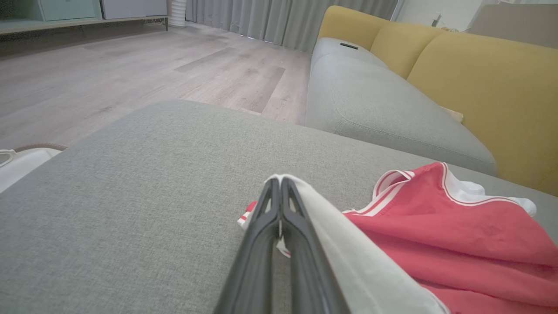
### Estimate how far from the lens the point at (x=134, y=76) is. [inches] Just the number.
51.3

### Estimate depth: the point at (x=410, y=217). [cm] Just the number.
19.7

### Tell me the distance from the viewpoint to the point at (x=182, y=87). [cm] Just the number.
131.7

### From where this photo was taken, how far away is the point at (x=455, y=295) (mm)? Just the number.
165

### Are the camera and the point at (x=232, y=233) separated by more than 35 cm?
Nope.

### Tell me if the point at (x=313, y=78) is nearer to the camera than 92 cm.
Nope.

